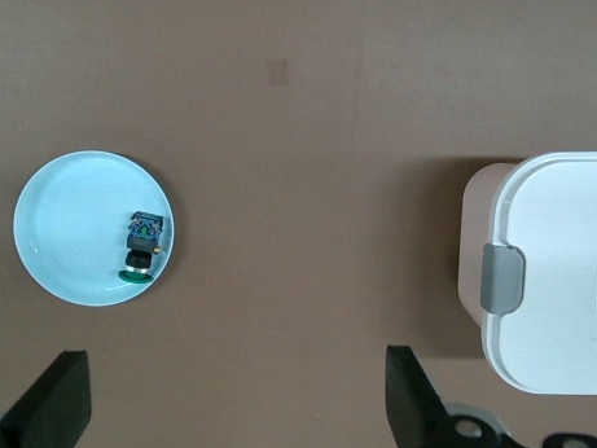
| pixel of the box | (x=592, y=273) |
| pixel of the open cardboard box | No open cardboard box in view |
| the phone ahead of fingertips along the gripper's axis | Can't see any phone |
